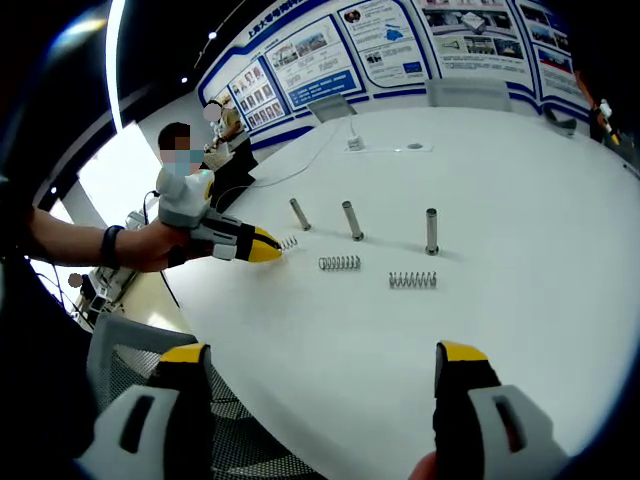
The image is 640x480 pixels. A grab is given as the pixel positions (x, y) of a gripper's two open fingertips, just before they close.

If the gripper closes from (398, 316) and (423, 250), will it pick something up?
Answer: No

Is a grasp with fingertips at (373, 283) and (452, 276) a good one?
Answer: Yes

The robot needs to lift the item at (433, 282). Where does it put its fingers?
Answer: [[383, 279], [443, 279]]

